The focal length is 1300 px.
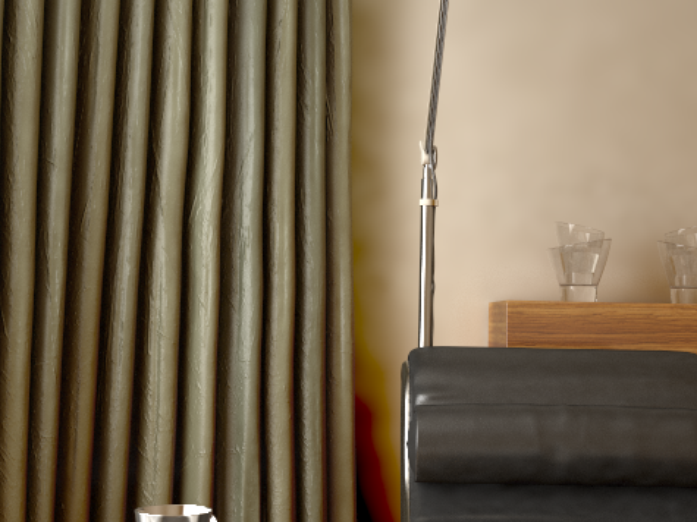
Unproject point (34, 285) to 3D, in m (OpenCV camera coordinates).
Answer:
(-0.62, 0.05, 2.62)

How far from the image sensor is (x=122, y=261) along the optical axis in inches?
109

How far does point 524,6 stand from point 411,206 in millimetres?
608

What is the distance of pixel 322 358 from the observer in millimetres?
3050

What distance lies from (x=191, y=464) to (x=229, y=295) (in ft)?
1.26

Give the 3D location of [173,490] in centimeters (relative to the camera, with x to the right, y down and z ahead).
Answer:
(-38, 51, 290)

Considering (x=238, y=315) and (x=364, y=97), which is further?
(x=364, y=97)

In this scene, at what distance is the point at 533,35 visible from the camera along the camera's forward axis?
3.39 meters

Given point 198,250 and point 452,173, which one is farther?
point 452,173

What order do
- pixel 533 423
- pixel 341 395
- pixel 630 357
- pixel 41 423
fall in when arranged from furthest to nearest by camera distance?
pixel 341 395 > pixel 41 423 > pixel 630 357 > pixel 533 423

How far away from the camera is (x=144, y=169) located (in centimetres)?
278

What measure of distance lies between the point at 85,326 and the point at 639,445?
1.17 metres

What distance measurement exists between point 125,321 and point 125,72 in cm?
53

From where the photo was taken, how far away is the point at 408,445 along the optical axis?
2.19 m

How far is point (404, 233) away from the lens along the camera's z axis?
3367mm

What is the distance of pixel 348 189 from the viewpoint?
3.14 m

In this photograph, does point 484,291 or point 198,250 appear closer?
point 198,250

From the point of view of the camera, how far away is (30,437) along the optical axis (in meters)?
2.60

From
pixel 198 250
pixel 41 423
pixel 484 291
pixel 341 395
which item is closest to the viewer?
pixel 41 423

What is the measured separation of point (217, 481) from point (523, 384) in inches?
35.4

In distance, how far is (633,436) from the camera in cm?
214

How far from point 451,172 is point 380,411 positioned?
2.12 feet

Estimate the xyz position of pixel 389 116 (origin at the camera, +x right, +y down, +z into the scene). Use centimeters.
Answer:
(11, -38, 338)
